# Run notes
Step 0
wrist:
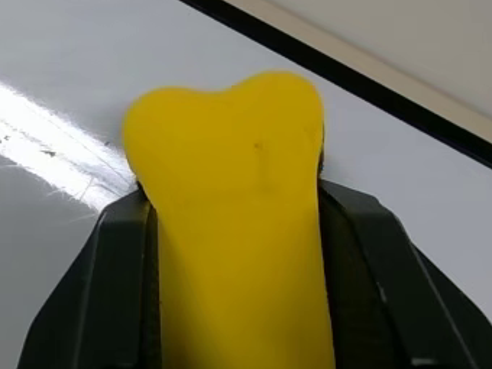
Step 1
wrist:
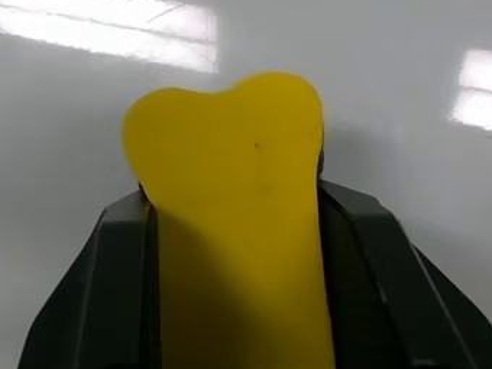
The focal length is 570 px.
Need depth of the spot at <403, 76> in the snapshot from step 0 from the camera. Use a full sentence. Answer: The depth at the spot at <403, 76> in the snapshot from step 0 is 121 mm.
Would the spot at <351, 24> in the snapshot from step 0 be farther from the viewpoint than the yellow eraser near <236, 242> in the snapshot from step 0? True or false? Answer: true
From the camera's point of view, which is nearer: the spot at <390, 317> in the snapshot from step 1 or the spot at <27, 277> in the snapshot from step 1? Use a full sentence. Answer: Looking at the spot at <390, 317> in the snapshot from step 1 and the spot at <27, 277> in the snapshot from step 1, the camera sits closer to the spot at <390, 317> in the snapshot from step 1.
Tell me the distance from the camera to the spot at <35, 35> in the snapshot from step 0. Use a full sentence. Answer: The spot at <35, 35> in the snapshot from step 0 appears at a camera distance of 114 mm.
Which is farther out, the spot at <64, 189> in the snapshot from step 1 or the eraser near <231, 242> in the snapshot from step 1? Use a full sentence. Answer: From the camera's viewpoint, the farther of the spot at <64, 189> in the snapshot from step 1 and the eraser near <231, 242> in the snapshot from step 1 is the spot at <64, 189> in the snapshot from step 1.
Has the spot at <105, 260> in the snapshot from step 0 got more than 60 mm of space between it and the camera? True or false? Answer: true
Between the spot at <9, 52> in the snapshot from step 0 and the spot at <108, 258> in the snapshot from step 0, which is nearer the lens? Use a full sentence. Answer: Comparing how far the spot at <108, 258> in the snapshot from step 0 and the spot at <9, 52> in the snapshot from step 0 are from the camera, the nearer is the spot at <108, 258> in the snapshot from step 0.
